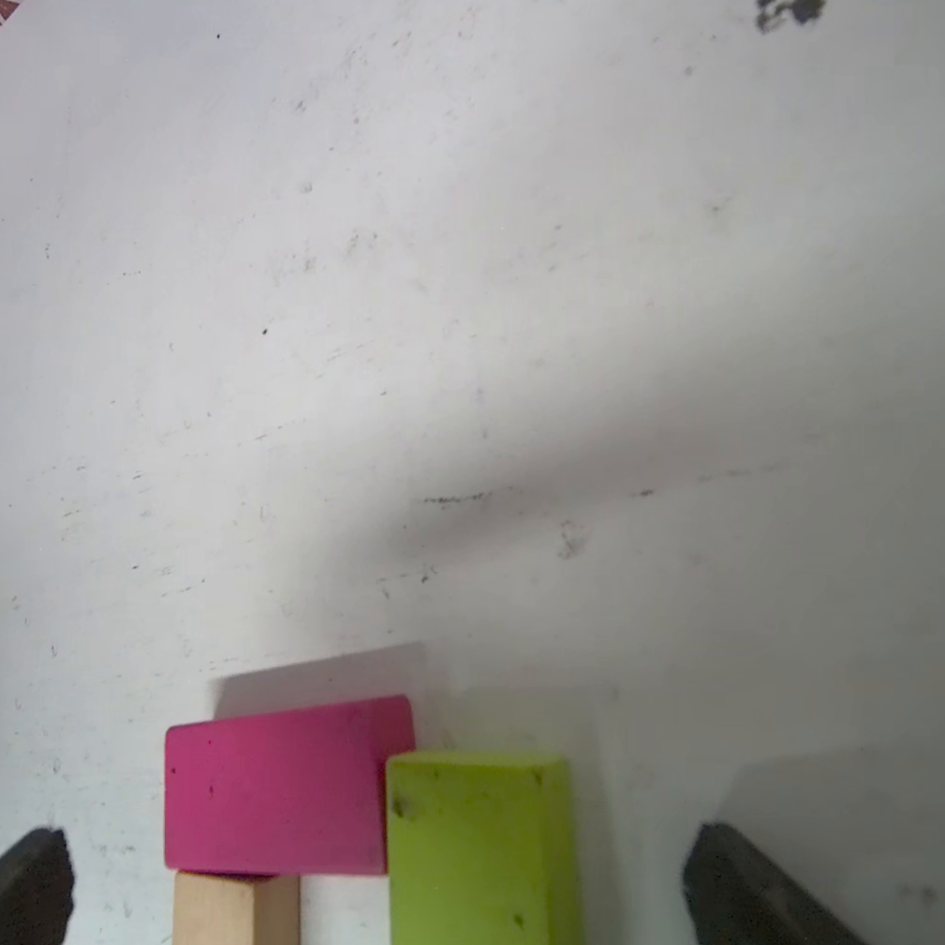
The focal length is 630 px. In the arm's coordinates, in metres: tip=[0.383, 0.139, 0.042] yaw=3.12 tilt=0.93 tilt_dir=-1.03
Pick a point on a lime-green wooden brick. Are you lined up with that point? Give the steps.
Lime-green wooden brick: at (478, 909)
Where the gripper would land if lowered vertically: (436, 843)
Gap right in the picture: about 0.007 m
Gap up in the picture: about -0.009 m
Picture right, in the arm's axes = (cos(yaw), sin(yaw)) = (cos(3.12), sin(3.12)) = (-1.000, 0.022)
Picture up, in the arm's axes = (-sin(yaw), cos(yaw)) = (-0.022, -1.000)
Move = gap right * picture right + gap up * picture up = 0.007 * (-1.000, 0.022) + (-0.009) * (-0.022, -1.000) = (-0.007, 0.009) m
New position = tip + move = (0.383, 0.139) + (-0.007, 0.009) = (0.376, 0.148) m
Length of the move = sqrt((-0.007)^2 + 0.009^2) = 0.011 m
Lined up (within 0.02 m)? 0.011 < 0.02, so yes
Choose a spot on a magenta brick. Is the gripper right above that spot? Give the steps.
Magenta brick: at (284, 787)
Where the gripper would land if lowered vertically: (436, 843)
Gap right in the picture: about -0.035 m
Gap up in the picture: about 0.005 m
Picture right, in the arm's axes = (cos(yaw), sin(yaw)) = (cos(3.12), sin(3.12)) = (-1.000, 0.022)
Picture up, in the arm's axes = (-sin(yaw), cos(yaw)) = (-0.022, -1.000)
Move = gap right * picture right + gap up * picture up = -0.035 * (-1.000, 0.022) + 0.005 * (-0.022, -1.000) = (0.035, -0.006) m
New position = tip + move = (0.383, 0.139) + (0.035, -0.006) = (0.418, 0.133) m
Length of the move = sqrt(0.035^2 + (-0.006)^2) = 0.036 m
Lined up (within 0.02 m)? 0.036 >= 0.02, so no
